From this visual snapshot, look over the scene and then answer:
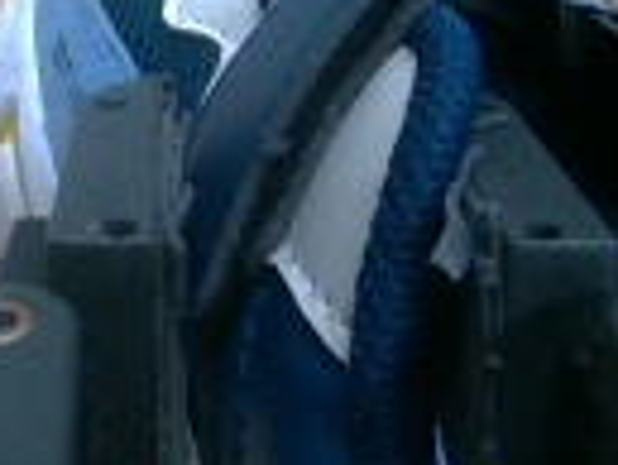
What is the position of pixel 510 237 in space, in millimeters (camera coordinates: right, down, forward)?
(14, 0, 77)

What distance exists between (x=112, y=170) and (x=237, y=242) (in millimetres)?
18

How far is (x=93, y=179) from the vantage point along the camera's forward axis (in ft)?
0.290

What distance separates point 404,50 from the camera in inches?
3.21

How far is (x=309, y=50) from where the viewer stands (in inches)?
3.11

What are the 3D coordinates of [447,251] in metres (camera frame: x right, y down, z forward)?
(0.010, 0.001, 0.080)

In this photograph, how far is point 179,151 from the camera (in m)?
0.101

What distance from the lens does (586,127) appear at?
12.3 centimetres

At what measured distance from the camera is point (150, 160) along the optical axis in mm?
93

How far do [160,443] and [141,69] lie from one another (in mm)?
53

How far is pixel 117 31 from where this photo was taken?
129mm

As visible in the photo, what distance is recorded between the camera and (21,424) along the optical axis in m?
0.065

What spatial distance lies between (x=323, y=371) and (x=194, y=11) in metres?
0.064

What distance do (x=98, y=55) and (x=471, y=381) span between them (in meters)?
0.072

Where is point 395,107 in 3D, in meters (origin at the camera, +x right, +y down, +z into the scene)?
(0.006, -0.009, 0.079)

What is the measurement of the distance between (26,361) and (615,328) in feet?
0.135

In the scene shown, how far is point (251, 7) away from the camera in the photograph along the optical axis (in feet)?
0.398
